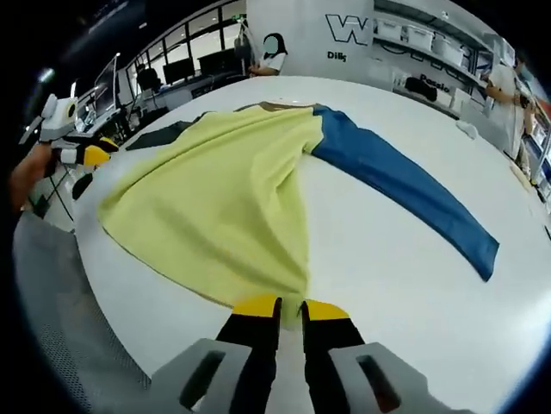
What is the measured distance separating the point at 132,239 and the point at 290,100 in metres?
0.479

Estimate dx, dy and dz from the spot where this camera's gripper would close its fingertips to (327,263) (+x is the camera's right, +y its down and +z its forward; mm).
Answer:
(21, -18, 12)

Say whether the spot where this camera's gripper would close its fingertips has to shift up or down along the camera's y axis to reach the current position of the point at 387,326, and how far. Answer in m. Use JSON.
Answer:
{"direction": "down", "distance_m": 0.026}

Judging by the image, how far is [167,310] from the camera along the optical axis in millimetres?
112

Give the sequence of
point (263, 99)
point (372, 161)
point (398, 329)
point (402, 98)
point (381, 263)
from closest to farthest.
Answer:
point (398, 329), point (381, 263), point (372, 161), point (263, 99), point (402, 98)

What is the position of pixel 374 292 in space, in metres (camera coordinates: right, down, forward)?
(0.068, 0.059, 0.120)

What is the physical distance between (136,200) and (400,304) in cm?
33.1

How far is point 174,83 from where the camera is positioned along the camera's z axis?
1.762 m

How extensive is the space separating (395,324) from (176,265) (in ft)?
0.617

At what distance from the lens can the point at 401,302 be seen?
0.367 feet

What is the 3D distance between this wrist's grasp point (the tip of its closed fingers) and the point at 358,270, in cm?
4.8

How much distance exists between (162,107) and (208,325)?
277.7cm

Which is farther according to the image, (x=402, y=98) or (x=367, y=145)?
(x=402, y=98)

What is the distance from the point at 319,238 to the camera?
0.507 ft

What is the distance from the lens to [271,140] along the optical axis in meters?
0.251

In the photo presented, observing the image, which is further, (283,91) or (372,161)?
(283,91)

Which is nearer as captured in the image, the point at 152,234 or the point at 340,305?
the point at 340,305

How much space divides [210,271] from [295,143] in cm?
17.3

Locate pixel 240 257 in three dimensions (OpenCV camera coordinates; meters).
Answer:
(-0.037, 0.032, 0.136)

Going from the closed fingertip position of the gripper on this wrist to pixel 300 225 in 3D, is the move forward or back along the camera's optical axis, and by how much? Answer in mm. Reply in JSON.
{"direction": "forward", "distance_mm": 30}

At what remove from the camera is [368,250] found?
144mm

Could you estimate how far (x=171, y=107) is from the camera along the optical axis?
5.486ft

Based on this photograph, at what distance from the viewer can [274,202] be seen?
16.3 centimetres

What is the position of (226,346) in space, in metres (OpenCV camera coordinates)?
(-0.024, 0.051, 0.055)

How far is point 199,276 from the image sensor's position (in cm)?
13.1

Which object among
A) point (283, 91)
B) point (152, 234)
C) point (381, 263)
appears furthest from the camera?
point (283, 91)

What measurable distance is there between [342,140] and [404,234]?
0.552ft
